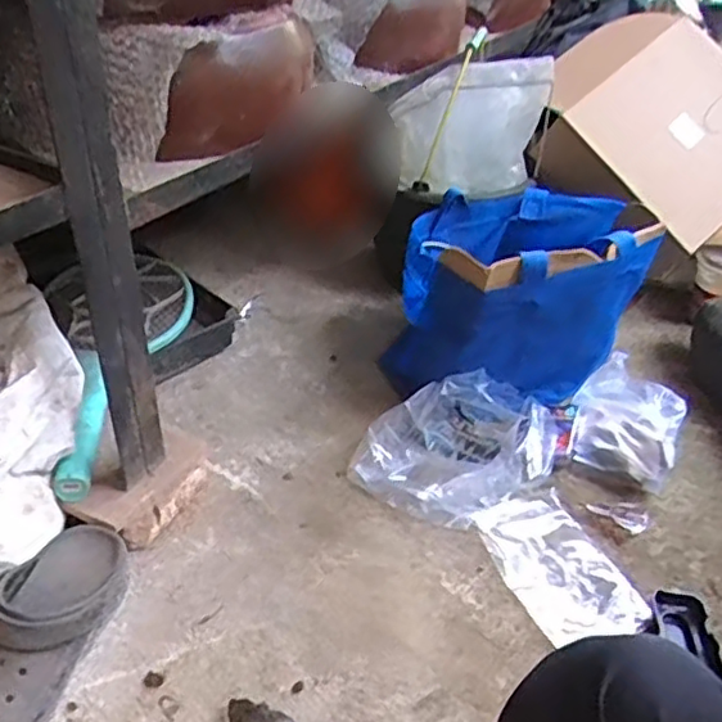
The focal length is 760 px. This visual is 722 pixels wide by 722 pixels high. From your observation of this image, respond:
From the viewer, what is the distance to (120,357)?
2.292 feet

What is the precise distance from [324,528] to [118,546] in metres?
0.213

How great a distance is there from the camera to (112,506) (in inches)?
30.24

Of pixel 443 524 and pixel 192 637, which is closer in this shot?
pixel 192 637

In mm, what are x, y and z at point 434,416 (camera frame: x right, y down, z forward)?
(89, 68, 917)

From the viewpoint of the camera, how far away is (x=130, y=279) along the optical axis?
2.213ft

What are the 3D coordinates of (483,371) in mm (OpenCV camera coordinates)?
(146, 13, 900)

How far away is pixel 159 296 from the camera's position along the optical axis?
1.074 m

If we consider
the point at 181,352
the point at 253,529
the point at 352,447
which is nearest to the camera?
the point at 253,529

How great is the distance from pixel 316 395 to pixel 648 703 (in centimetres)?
63.5

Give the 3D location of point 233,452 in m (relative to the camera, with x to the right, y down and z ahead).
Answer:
(-0.153, 0.110, 0.905)

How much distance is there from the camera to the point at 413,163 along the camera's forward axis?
1.043 metres

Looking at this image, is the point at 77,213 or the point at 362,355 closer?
the point at 77,213

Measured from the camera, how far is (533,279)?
82.1 cm

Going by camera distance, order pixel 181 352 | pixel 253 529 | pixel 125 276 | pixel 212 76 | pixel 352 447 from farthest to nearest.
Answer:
pixel 181 352 > pixel 352 447 > pixel 253 529 > pixel 212 76 > pixel 125 276

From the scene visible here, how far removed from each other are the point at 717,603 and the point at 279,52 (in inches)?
28.96

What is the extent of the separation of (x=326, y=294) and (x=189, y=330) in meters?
0.259

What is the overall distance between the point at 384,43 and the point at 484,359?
0.473m

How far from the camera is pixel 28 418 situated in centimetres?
70.1

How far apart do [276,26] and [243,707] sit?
66.0 cm

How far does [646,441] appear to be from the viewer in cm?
87.6

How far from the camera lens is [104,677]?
675 mm

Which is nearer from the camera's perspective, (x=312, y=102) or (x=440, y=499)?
(x=440, y=499)
